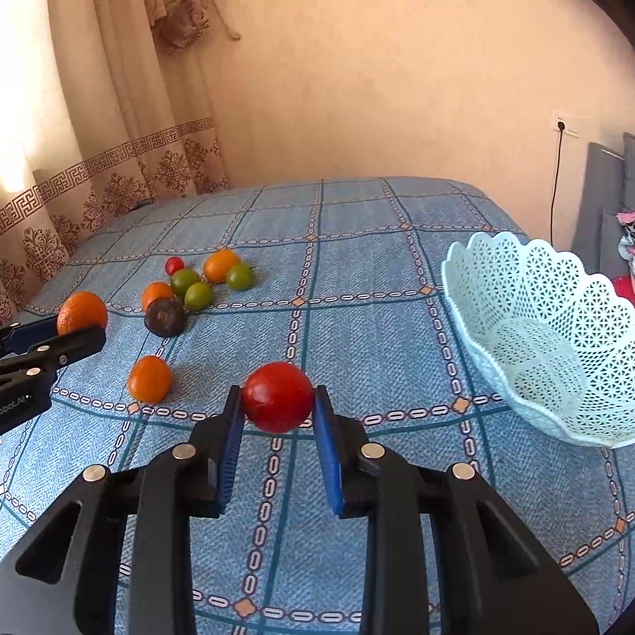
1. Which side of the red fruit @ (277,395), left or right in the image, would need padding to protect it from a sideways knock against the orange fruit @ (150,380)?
left
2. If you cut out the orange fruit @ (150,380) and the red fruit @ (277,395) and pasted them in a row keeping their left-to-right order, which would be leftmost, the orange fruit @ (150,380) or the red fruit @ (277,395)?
the orange fruit
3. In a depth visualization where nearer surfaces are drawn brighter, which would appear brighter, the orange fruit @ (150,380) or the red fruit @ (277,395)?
the red fruit
